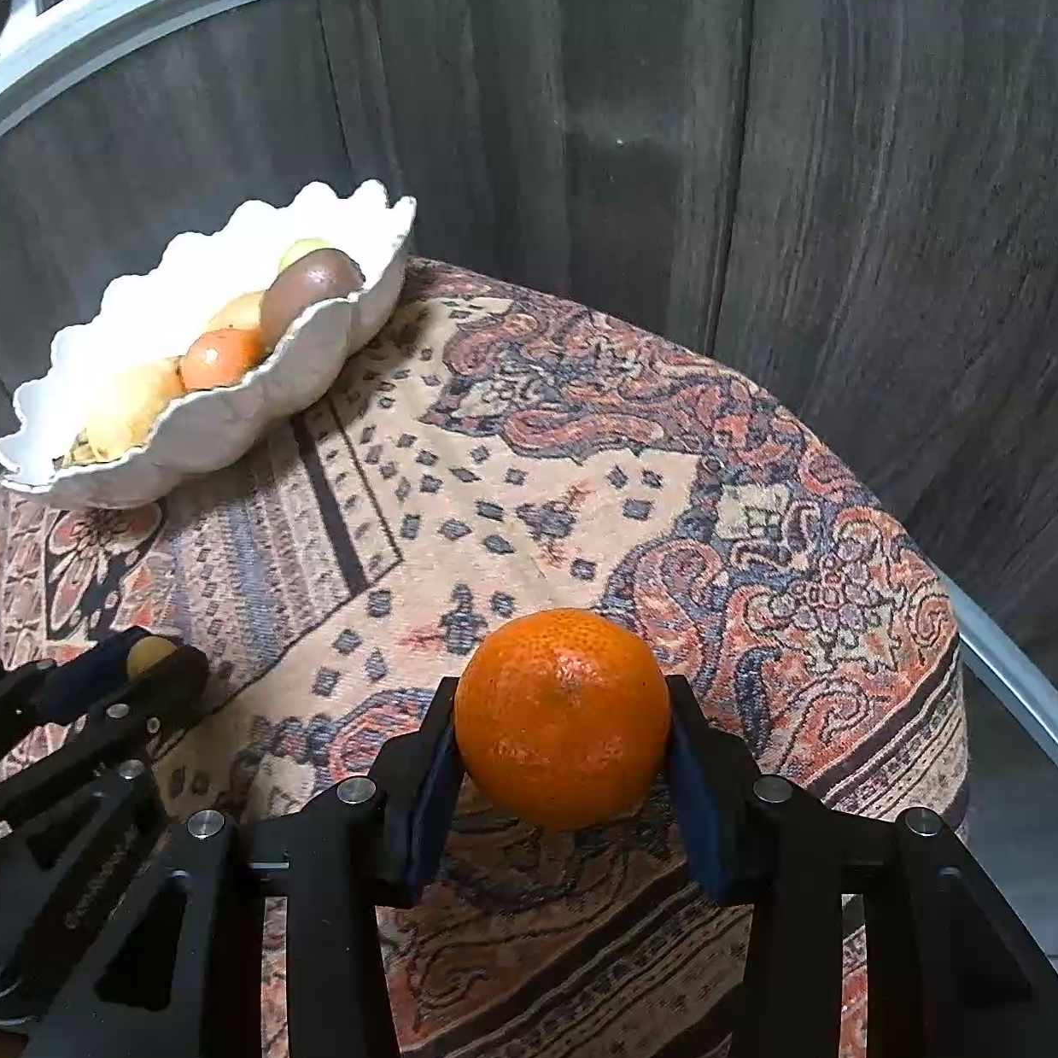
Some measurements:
direction to move the orange mandarin to reach the bowl at (196,442), left or right: left
The vertical direction in the picture that takes the bowl at (196,442) to the orange mandarin is down.
Pushing the orange mandarin to the bowl at (196,442) moves it, in depth from the camera, farther
